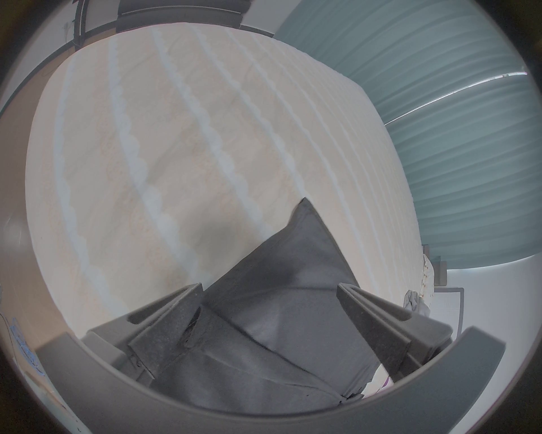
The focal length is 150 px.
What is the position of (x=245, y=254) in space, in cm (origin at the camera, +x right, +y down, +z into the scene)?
(-2.4, 3.6, 13.9)

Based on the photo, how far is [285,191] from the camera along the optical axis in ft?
0.58

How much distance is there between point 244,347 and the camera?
113 mm

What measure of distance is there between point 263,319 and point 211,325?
0.05 meters

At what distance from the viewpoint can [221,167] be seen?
0.14 m

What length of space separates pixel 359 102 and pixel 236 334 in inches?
34.84

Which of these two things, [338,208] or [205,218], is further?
[338,208]

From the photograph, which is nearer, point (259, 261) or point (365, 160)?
point (259, 261)

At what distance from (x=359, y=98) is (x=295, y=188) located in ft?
2.67

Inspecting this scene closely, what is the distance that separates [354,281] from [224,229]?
222 mm

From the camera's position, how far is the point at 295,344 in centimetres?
14.1

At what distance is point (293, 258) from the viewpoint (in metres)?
0.15

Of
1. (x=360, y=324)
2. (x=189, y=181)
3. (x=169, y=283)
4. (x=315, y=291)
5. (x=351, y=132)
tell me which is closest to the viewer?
(x=360, y=324)

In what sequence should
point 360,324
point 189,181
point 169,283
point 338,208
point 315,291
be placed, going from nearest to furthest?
point 360,324, point 169,283, point 189,181, point 315,291, point 338,208

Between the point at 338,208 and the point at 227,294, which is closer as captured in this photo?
the point at 227,294

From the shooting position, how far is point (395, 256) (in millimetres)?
379

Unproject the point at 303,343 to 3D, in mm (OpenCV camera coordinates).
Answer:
(42, 158, 147)

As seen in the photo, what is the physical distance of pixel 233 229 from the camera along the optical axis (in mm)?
137

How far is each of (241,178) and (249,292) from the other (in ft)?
0.37

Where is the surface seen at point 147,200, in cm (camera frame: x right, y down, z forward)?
(-10.2, -1.4, 10.0)

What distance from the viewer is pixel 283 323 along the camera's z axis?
13.8 cm

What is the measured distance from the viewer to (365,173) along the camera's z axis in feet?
1.06

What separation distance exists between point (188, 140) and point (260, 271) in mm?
145
